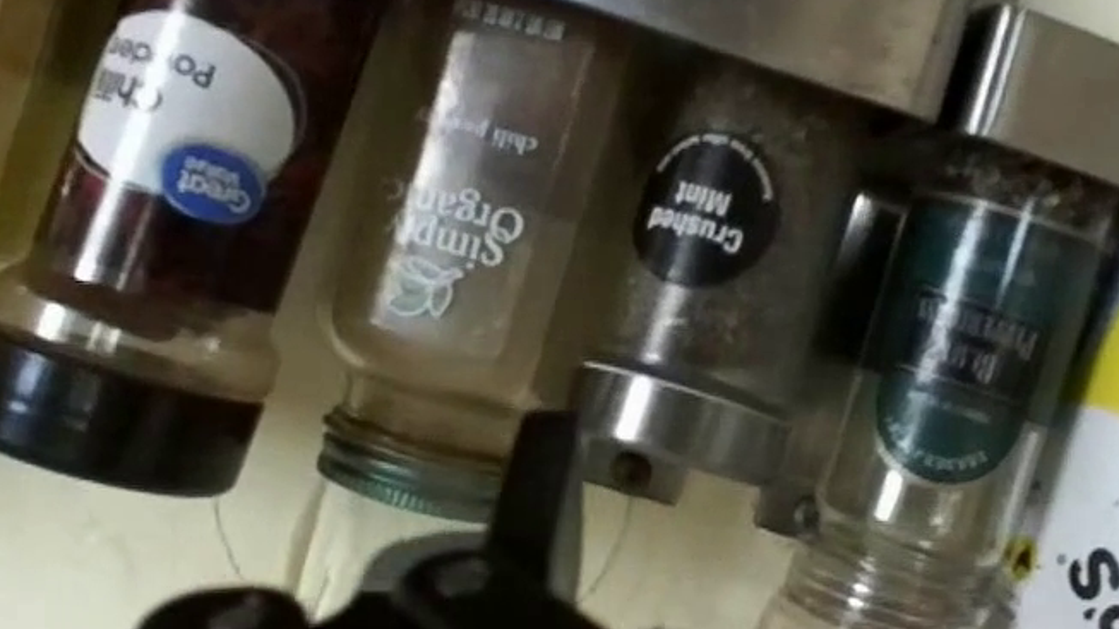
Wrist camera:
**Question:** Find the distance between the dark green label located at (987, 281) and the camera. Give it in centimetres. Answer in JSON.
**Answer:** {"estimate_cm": 25.5}

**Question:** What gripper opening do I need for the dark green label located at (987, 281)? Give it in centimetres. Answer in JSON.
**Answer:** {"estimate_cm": 3.4}

